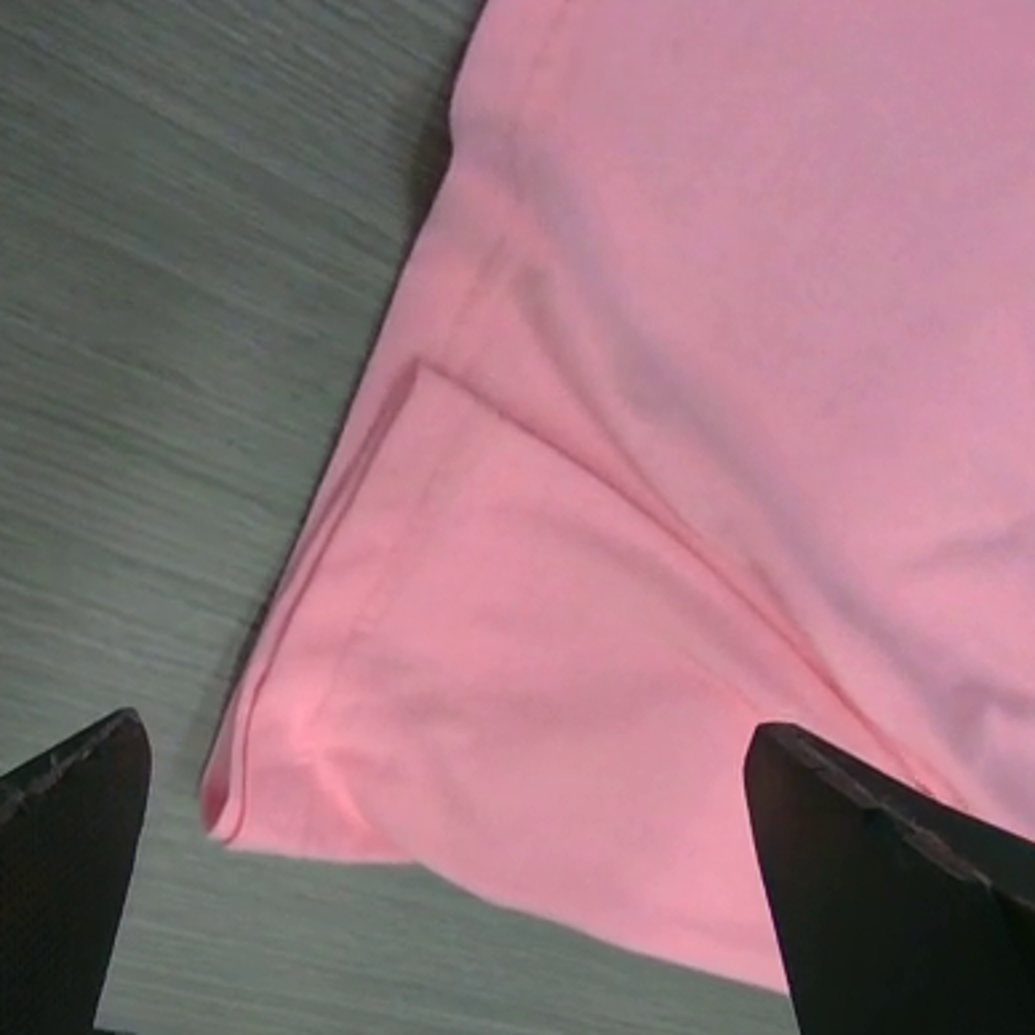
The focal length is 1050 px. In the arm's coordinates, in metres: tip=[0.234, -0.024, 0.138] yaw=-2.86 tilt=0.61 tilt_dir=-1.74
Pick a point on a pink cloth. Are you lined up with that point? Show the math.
Pink cloth: pixel (841, 377)
Where the gripper would land, going straight down: (314, 526)
Gap right in the picture ≈ 0.147 m
Gap up in the picture ≈ 0.032 m
Picture right, in the arm's axes = (cos(yaw), sin(yaw)) = (cos(-2.86), sin(-2.86)) = (-0.961, -0.278)
Picture up, in the arm's axes = (-sin(yaw), cos(yaw)) = (0.278, -0.961)
Move = gap right × picture right + gap up × picture up = 0.147 × (-0.961, -0.278) + 0.032 × (0.278, -0.961) = (-0.132, -0.072) m
Goal = tip + move = (0.234, -0.024) + (-0.132, -0.072) = (0.102, -0.096) m
Length of the move = √((-0.132)² + (-0.072)²) = 0.150 m
Lined up (within 0.02 m)? 0.150 ≥ 0.02, so no
